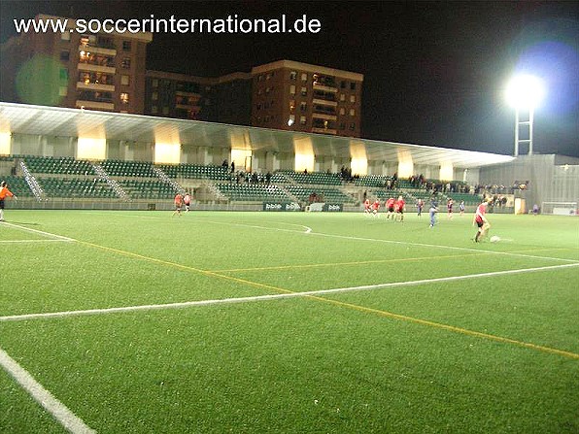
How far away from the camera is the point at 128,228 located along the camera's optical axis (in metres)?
22.1

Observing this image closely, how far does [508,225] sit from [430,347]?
3195 cm

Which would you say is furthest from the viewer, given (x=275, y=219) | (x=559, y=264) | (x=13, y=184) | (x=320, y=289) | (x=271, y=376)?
(x=13, y=184)

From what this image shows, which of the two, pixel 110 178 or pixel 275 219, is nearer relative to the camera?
pixel 275 219

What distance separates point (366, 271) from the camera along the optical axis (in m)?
11.8

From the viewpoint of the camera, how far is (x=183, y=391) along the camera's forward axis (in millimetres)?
4477

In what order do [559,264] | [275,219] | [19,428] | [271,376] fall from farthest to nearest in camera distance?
[275,219]
[559,264]
[271,376]
[19,428]

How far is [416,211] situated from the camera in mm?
60188

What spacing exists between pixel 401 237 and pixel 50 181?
31.8 meters

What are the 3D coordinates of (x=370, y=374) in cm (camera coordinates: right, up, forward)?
(71, -137, 502)

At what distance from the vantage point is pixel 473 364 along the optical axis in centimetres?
546

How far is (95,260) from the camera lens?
466 inches

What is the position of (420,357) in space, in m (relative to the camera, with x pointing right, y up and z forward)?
(1.27, -1.36, 5.57)

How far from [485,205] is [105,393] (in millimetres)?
17901

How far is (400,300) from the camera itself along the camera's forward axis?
28.2 ft

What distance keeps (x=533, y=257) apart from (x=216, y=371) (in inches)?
508

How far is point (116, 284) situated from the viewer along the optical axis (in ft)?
29.7

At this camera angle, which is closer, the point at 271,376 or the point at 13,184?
the point at 271,376

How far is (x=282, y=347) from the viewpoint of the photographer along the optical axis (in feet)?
18.9

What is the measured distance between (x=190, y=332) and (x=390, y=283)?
195 inches

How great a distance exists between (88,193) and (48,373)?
41035 mm

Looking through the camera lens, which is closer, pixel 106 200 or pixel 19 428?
pixel 19 428

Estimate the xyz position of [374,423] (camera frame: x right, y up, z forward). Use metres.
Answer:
(0.59, -1.45, 4.02)
